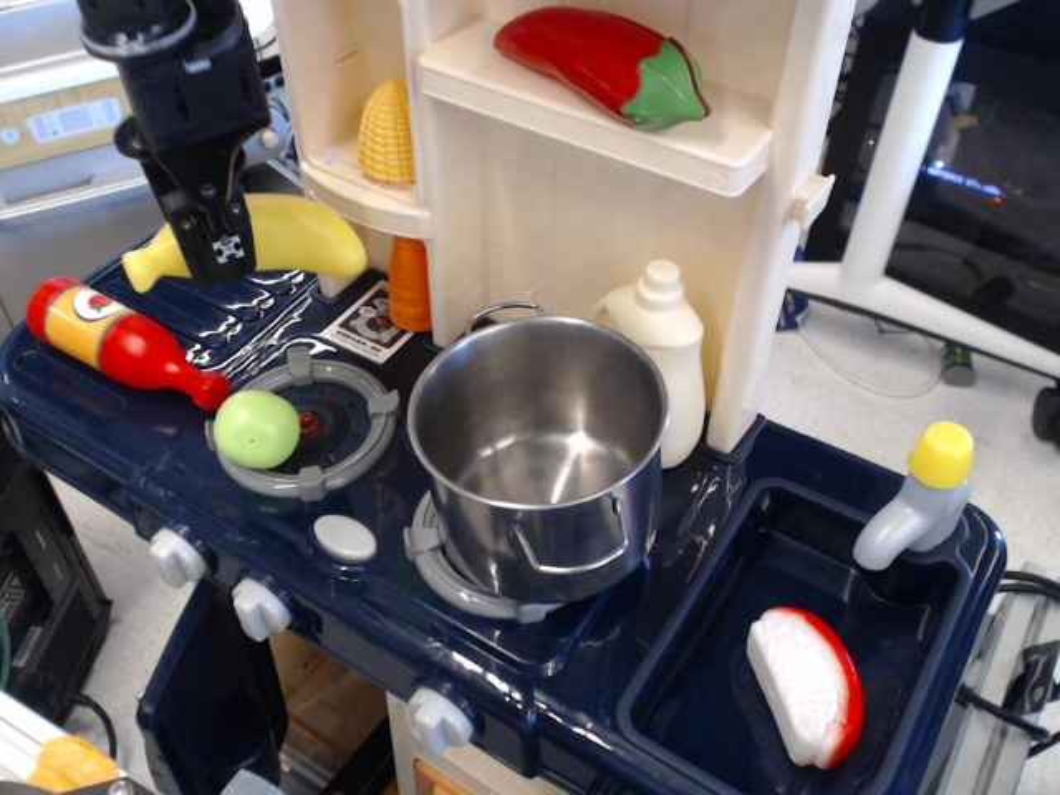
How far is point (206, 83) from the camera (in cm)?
36.7
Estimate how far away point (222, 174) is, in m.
0.372
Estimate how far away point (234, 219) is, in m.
0.393
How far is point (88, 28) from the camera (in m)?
0.350
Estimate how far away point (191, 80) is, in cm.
36.3
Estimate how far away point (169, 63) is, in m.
0.354
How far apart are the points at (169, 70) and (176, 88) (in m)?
0.008
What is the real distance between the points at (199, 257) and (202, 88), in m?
0.067
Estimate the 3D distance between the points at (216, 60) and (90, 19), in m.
0.042
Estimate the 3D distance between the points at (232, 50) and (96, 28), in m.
0.045
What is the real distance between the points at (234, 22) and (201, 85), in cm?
2.6
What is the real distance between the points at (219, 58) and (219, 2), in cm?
2.1
